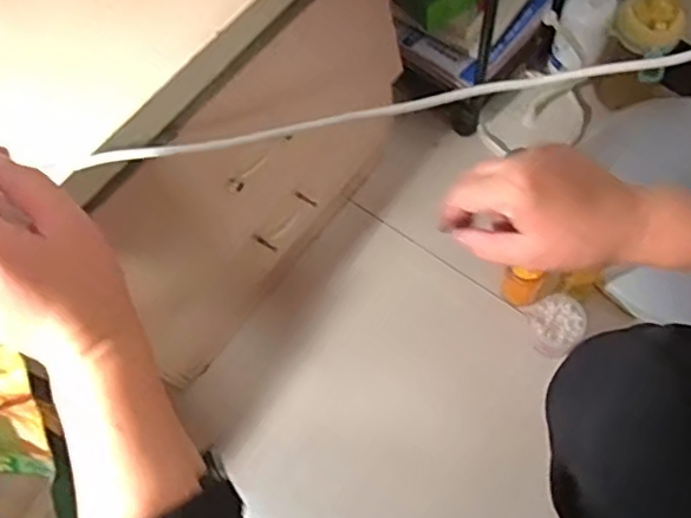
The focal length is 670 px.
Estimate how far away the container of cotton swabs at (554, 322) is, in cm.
79.5
